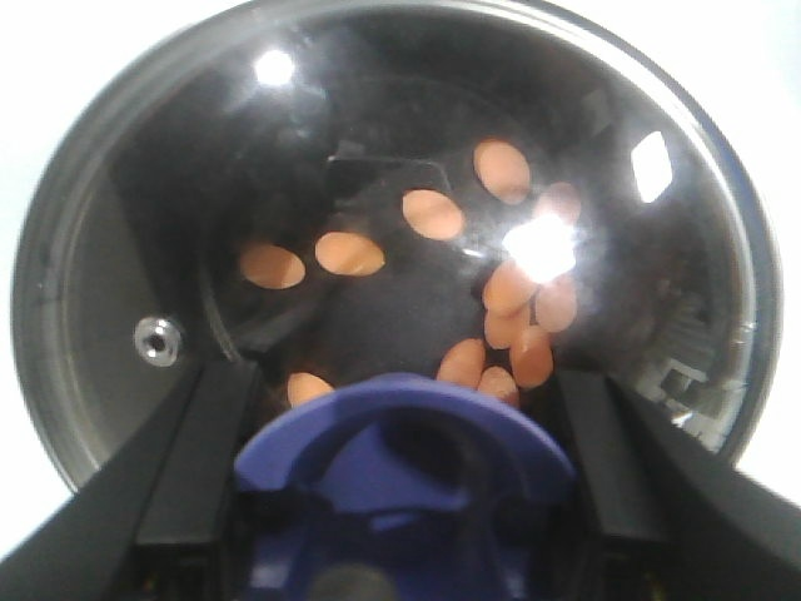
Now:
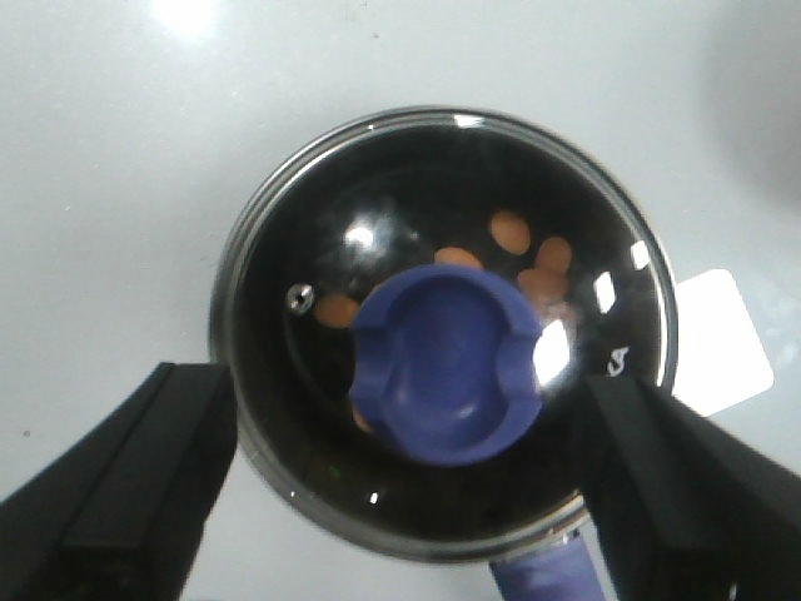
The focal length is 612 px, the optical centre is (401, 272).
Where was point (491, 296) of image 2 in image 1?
moved
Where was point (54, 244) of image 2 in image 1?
out of view
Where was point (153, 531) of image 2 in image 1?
on the gripper
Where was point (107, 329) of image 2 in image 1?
out of view
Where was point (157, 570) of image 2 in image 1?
on the gripper
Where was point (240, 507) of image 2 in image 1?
hidden
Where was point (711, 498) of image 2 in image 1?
on the gripper
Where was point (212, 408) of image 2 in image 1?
on the gripper
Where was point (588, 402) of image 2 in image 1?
on the gripper
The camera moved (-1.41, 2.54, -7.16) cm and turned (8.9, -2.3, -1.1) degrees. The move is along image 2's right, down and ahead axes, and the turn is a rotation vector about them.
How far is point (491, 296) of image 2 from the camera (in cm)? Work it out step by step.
Same point in image 1: it moved, so can't triangulate
Estimated depth ≈ 18.0 cm
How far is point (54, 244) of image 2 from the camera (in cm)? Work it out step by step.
Same point in image 1: out of view, so can't triangulate
Estimated depth ≈ 32.1 cm
